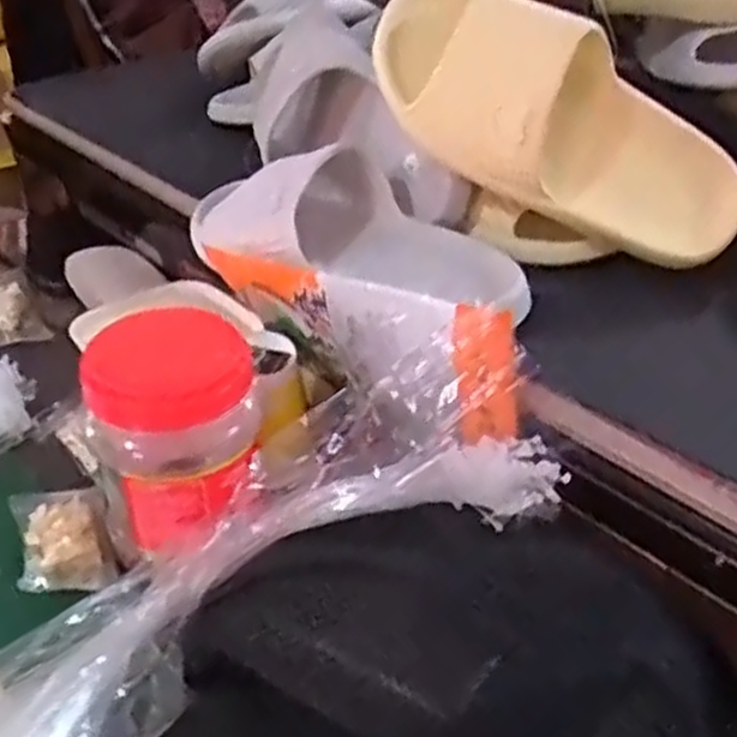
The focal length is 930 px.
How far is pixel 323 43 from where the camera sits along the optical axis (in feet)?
2.329

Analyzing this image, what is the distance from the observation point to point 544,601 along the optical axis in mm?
424

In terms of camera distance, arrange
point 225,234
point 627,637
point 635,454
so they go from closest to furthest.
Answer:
point 627,637, point 635,454, point 225,234

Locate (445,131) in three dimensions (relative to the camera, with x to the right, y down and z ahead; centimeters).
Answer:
(4.7, -14.3, 56.4)

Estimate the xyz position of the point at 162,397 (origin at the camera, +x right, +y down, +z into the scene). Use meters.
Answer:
(-0.104, 0.015, 0.477)

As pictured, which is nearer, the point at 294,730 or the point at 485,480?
the point at 294,730

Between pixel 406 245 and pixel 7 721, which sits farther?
pixel 406 245

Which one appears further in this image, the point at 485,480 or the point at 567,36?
the point at 567,36

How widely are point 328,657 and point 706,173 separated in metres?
0.367

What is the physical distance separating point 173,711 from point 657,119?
1.400ft

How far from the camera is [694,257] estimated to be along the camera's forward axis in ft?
1.864

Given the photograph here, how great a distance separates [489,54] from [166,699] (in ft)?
1.301

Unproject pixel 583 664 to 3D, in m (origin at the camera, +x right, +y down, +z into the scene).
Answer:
(0.096, 0.131, 0.407)

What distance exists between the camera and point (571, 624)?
0.418 meters

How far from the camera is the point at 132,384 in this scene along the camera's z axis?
0.476 m

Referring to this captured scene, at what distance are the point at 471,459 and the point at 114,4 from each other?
121.0cm

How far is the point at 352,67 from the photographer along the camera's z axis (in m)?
0.660

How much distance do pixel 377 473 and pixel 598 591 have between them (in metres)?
0.119

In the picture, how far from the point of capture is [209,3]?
1099 millimetres

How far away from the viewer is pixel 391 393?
457 millimetres

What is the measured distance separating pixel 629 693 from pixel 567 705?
2.8 centimetres

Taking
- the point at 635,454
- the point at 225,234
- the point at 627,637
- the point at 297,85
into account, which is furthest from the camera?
the point at 297,85

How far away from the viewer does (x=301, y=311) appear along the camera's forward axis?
1.828 ft
